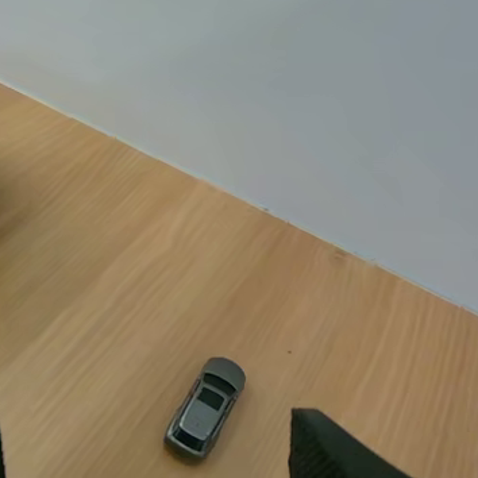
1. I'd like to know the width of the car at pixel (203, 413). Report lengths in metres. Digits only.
0.024
